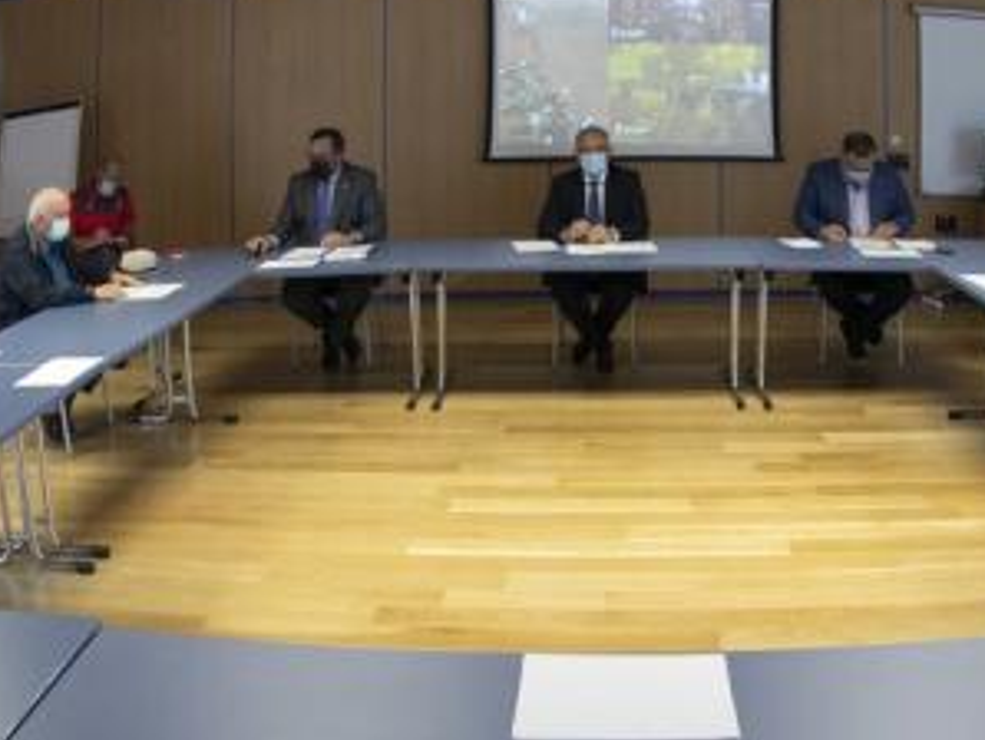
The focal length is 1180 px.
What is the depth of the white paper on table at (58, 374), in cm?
406.6
